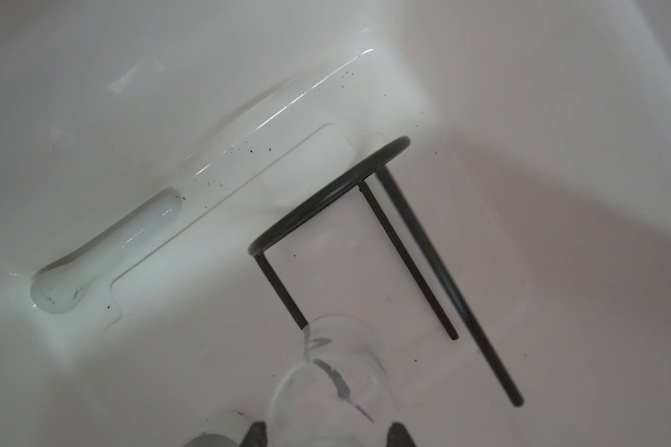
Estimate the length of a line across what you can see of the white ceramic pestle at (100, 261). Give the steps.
Actual size ≈ 9.6 cm
Edge pixels: (36, 303), (177, 213)
Apparent size = √((177 − 36)² + (303 − 213)²) = 167 px
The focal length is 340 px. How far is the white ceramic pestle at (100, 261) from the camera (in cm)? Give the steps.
Depth = focal length × actual size / apparent size = 340 × 9.6 / 167 = 19.5 cm
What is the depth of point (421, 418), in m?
0.22
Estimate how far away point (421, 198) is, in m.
0.21
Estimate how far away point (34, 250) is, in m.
0.19
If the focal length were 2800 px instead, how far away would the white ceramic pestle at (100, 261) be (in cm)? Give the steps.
Depth = focal length × actual size / apparent size = 2800 × 9.6 / 167 = 161.0 cm
